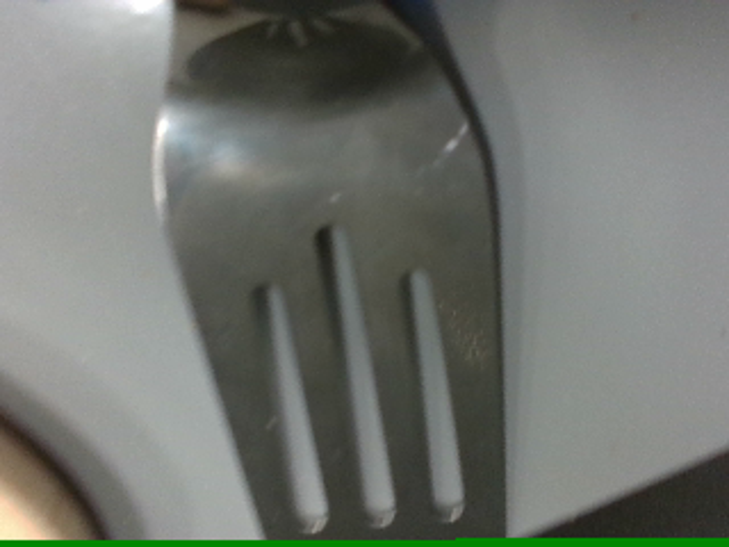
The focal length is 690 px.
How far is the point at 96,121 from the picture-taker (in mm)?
89

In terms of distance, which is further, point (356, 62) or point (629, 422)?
point (629, 422)

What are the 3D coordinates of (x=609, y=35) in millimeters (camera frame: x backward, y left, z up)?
(-84, -28, 28)

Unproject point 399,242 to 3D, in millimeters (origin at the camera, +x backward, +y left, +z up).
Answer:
(-92, -3, 4)

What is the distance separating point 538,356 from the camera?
10.6cm

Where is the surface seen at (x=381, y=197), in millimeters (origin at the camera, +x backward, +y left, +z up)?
(-88, -1, 9)

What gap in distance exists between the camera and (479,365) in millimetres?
103

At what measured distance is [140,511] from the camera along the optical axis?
0.121m

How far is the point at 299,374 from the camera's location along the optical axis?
0.104 m

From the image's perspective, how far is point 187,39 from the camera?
7.8cm

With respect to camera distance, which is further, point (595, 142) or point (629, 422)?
point (629, 422)

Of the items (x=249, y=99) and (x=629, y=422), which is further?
(x=629, y=422)

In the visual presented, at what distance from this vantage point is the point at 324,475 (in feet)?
0.377

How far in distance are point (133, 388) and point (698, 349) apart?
0.086 m

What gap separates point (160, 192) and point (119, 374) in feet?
0.105

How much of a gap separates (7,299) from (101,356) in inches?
0.60

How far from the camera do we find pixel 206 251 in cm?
9.2

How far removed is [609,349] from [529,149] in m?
0.035

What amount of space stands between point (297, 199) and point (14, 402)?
5.8 cm

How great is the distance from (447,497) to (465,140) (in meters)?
0.064

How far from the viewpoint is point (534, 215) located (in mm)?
95
